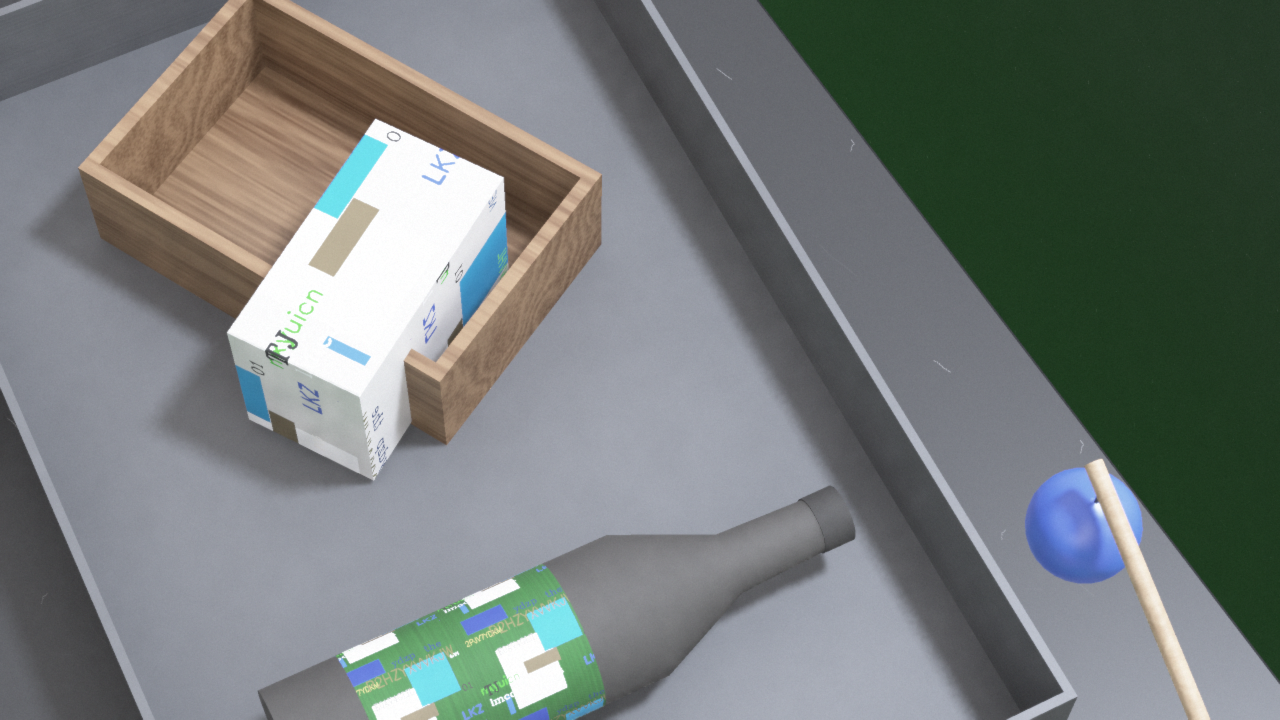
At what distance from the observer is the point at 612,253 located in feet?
4.655

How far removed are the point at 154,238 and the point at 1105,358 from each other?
2.470ft

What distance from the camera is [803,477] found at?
4.446ft

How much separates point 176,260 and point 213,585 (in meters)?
0.180

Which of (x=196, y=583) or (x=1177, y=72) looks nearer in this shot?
(x=196, y=583)

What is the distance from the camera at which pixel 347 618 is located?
131.3cm

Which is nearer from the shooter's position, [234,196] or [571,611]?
[571,611]

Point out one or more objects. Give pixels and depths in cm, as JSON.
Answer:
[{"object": "bottle", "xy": [563, 627], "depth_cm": 123.2}, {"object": "bin", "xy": [281, 148], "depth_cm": 144.5}]

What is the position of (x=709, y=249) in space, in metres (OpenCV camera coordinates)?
(0.038, -0.061, 1.421)

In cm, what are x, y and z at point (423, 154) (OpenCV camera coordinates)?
(-11.2, -10.6, 133.1)

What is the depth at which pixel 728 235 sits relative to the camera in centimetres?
142.6

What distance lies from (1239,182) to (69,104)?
0.691m

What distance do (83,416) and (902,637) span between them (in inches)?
17.52

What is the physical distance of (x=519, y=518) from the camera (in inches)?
52.81

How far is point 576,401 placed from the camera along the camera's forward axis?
137.5cm

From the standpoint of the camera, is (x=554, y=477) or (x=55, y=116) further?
(x=55, y=116)

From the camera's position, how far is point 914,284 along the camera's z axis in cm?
141.6

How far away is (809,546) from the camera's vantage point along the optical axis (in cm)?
128.6
